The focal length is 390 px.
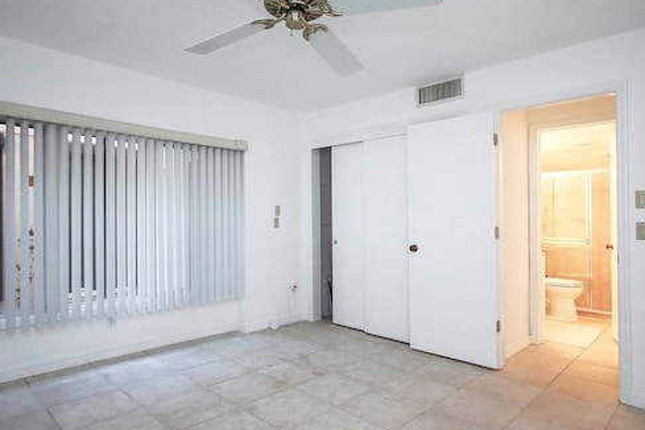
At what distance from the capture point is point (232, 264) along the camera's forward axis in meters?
4.21

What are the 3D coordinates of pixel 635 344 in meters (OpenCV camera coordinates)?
(2.08, 0.86, 2.50)

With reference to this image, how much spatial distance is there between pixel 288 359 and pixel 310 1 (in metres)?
2.77

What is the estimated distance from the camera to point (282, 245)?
15.2 ft

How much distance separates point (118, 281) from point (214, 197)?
46.5 inches

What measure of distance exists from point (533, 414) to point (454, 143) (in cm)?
210

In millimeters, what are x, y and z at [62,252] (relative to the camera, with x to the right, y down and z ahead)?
(-2049, 296, 3165)

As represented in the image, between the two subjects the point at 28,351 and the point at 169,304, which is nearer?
the point at 28,351

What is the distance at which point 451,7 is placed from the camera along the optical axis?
7.59 feet

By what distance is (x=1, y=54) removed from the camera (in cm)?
289

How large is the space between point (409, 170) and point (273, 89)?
5.14ft

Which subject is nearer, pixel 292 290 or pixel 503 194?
pixel 503 194

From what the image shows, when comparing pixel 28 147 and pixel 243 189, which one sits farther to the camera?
pixel 243 189

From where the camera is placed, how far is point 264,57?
3.09 m

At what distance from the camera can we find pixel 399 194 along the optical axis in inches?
154

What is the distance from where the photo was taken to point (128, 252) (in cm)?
353

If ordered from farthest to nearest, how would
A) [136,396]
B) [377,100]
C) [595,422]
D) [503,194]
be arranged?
[377,100], [503,194], [136,396], [595,422]

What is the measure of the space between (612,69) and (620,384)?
2.16 metres

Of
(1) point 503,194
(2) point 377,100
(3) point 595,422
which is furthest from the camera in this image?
(2) point 377,100

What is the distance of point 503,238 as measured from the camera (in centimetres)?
329

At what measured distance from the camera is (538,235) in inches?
148

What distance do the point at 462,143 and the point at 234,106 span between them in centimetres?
240

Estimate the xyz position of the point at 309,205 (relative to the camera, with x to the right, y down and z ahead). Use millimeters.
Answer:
(-154, -123, 4757)
